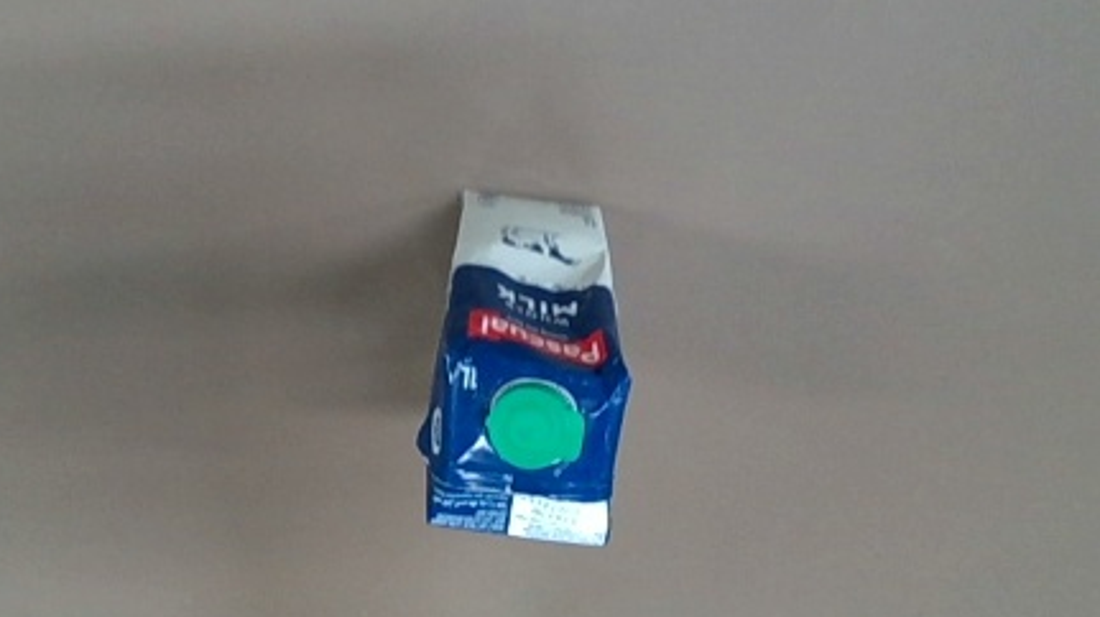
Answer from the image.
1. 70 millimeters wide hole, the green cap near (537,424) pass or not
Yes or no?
yes
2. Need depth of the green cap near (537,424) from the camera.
~357 millimeters
